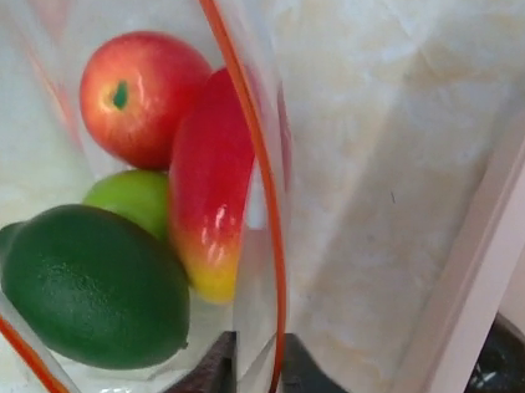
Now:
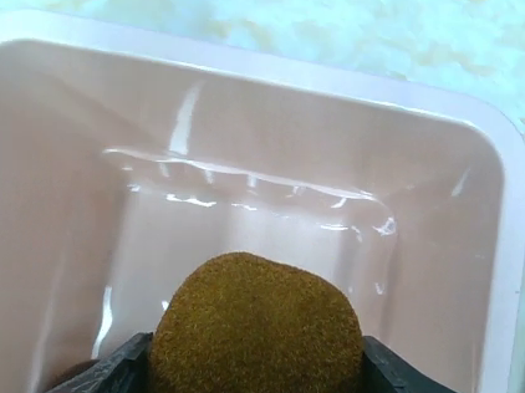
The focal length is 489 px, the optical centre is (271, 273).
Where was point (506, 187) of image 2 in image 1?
out of view
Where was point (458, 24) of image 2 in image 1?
out of view
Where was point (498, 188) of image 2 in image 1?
out of view
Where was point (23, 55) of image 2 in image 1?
out of view
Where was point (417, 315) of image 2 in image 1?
out of view
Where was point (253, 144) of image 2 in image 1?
out of view
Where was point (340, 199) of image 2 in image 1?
out of view
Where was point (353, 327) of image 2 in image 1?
moved
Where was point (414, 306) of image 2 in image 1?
out of view
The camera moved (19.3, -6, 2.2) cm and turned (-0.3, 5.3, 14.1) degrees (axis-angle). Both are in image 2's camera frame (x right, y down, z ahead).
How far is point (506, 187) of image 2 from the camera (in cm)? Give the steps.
In image 1: out of view, so can't triangulate
Depth by eye: about 17.3 cm
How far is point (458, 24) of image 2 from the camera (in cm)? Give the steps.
In image 1: out of view, so can't triangulate
Depth by eye: about 32.9 cm
